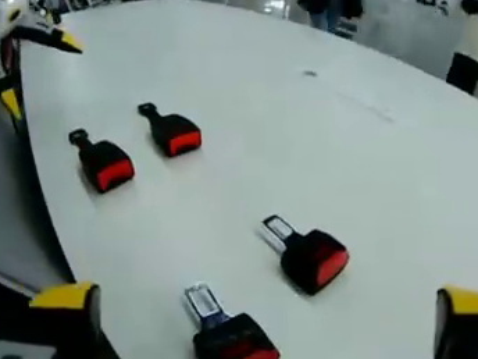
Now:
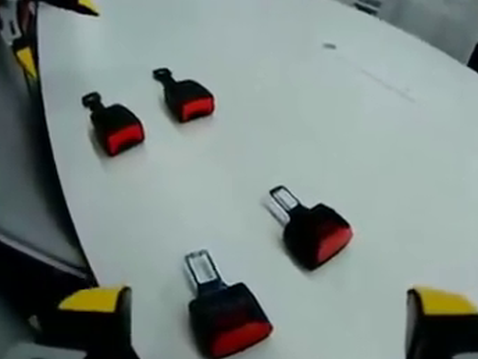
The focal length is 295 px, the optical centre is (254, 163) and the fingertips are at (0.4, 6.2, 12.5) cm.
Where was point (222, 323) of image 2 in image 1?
[228, 354]
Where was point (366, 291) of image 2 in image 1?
[368, 310]
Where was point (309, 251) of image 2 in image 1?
[308, 276]
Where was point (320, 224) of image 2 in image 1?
[316, 250]
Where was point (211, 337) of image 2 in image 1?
out of view
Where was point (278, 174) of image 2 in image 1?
[269, 203]
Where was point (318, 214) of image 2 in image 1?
[314, 240]
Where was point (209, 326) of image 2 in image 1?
[215, 358]
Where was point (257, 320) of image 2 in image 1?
[264, 349]
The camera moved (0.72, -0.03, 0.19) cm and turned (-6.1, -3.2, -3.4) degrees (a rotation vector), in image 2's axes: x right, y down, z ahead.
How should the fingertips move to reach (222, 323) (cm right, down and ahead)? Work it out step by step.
Match in image 1: (228, 354)
Lens distortion: too large to triangulate
Depth by eye ≈ 18.1 cm
Right of the camera ≈ -2.2 cm
Down from the camera ≈ 11.0 cm
From the fingertips = (right, down, depth) - fingertips = (-2.2, 11.0, 18.1) - (0.4, 6.2, 12.5) = (-2.6, 4.8, 5.6) cm
If I closed now, would that point be between the fingertips? no
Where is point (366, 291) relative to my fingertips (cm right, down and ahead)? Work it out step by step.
Match in image 1: (368, 310)
Lens distortion: too large to triangulate
Depth by eye ≈ 23.5 cm
Right of the camera ≈ 10.1 cm
Down from the camera ≈ 11.6 cm
From the fingertips = (right, down, depth) - fingertips = (10.1, 11.6, 23.5) - (0.4, 6.2, 12.5) = (9.7, 5.4, 11.0) cm
If I closed now, would that point be between the fingertips? no
